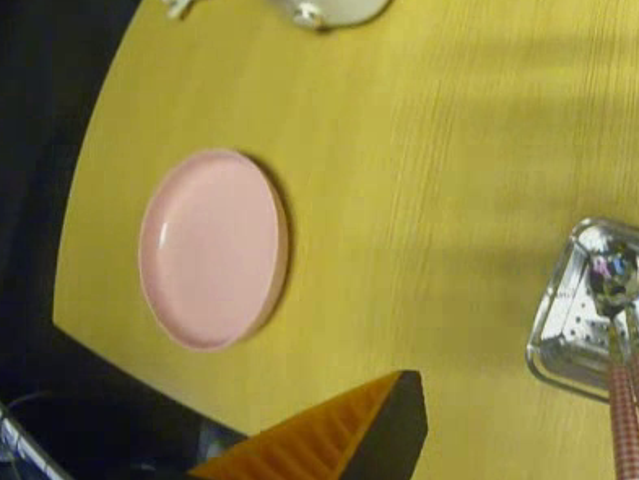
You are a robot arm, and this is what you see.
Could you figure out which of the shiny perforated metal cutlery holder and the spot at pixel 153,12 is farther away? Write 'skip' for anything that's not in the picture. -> The spot at pixel 153,12, I'd say.
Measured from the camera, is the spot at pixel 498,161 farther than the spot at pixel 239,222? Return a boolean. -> false
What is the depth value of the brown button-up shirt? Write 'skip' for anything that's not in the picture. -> skip
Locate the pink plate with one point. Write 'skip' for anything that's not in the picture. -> 212,248
